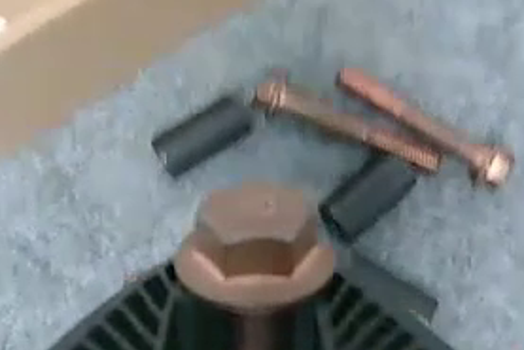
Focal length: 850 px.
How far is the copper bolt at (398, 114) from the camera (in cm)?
32.5
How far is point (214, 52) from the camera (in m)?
0.343
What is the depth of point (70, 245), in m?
0.310
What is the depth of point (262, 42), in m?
0.346
